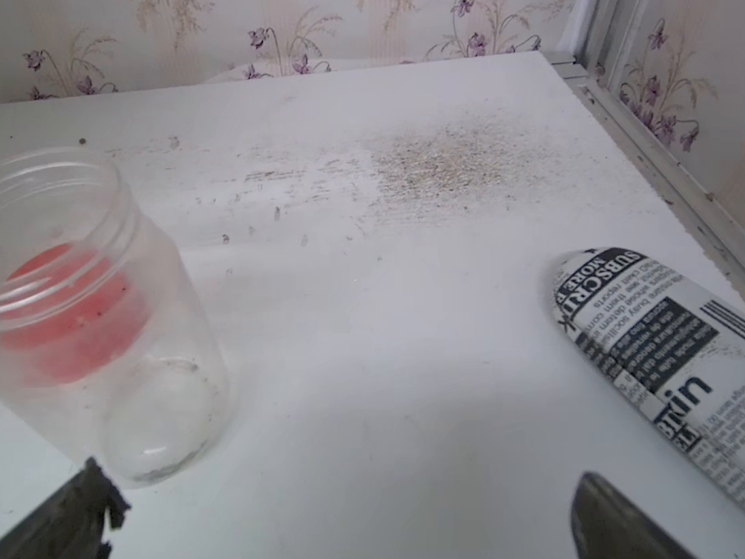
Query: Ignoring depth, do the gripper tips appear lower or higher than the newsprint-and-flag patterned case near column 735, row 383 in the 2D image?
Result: Lower.
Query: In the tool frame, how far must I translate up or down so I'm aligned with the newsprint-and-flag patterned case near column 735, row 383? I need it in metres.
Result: Down by 0.044 m.
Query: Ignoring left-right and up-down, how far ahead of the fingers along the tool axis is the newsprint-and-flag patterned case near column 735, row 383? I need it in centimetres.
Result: ~8.0 cm.
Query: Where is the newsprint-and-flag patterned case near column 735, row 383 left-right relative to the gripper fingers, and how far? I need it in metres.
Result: Right by 0.162 m.
